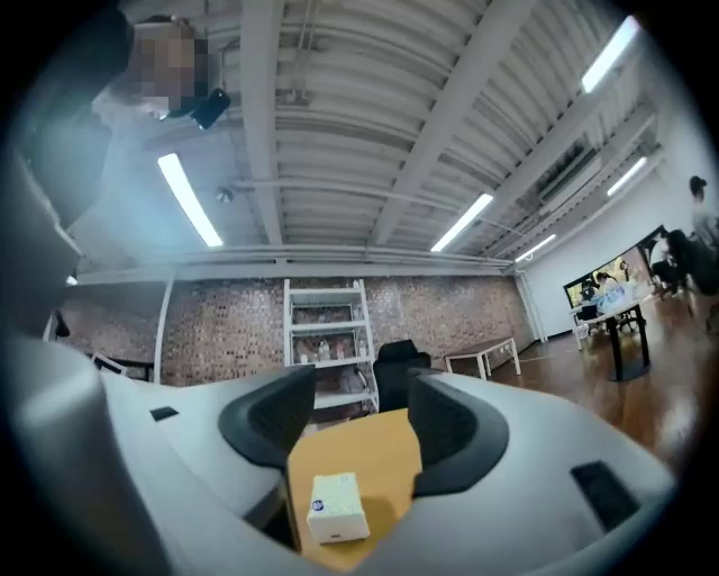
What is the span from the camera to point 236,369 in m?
1.840

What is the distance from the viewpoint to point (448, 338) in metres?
2.932

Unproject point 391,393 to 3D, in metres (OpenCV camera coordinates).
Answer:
(0.243, 0.892, 1.223)

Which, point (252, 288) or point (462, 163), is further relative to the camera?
point (252, 288)

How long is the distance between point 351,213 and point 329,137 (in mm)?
1114

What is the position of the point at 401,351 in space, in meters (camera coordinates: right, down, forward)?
(0.339, 0.578, 1.355)

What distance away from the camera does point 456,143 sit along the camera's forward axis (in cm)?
145.9

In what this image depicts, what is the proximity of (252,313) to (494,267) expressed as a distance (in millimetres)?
5909

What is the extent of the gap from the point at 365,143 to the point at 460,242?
2.673 meters

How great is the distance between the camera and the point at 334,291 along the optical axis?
6.763ft

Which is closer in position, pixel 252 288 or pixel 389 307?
pixel 252 288

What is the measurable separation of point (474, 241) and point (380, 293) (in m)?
2.631

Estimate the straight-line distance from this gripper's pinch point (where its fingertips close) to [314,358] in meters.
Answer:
2.020

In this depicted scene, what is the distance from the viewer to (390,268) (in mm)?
3206

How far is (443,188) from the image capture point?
82.32 inches

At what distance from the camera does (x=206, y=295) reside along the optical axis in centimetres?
209.8

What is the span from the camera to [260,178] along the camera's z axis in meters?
1.289

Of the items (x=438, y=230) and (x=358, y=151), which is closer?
(x=358, y=151)

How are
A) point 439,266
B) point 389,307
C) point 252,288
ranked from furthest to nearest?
1. point 439,266
2. point 389,307
3. point 252,288

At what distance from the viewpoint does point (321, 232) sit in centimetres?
266.2

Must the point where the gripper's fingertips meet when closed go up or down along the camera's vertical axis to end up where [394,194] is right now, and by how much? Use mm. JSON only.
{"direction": "up", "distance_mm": 1017}

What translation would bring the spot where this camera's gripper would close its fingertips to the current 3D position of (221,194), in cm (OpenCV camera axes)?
(-120.5, -82.7, 101.4)

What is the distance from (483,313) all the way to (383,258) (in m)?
2.817

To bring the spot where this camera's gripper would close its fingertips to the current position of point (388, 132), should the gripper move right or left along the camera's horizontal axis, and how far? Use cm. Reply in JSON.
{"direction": "right", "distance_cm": 27.3}

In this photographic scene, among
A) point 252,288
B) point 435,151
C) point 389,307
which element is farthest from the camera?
point 389,307

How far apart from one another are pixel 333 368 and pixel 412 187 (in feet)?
8.296

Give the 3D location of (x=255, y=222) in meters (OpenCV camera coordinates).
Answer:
(-1.549, -0.892, 2.163)
